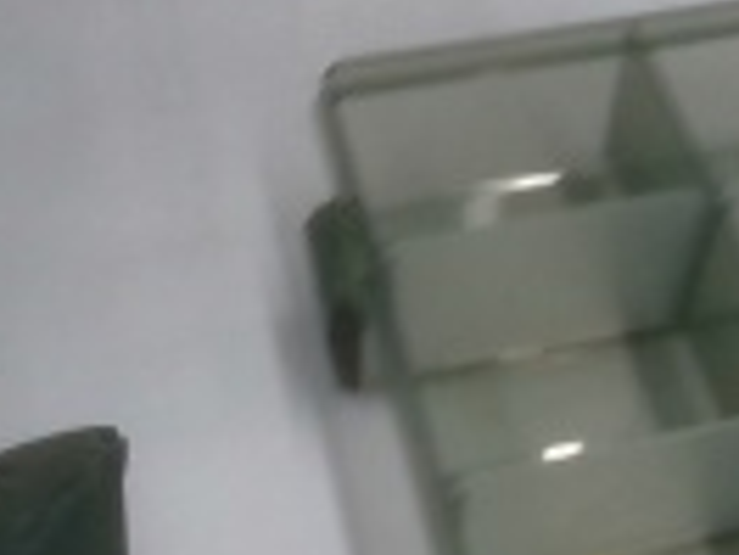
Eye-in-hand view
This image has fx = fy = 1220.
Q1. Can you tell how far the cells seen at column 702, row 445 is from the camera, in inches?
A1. 7.7 inches

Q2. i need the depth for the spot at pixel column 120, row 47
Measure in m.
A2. 0.311 meters

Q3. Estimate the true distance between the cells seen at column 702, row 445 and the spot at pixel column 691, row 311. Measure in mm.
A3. 56 millimeters

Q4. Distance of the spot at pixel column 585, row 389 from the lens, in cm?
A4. 24.6 centimeters

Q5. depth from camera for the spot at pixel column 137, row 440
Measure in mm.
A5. 242 millimeters

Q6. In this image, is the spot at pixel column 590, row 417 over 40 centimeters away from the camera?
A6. no

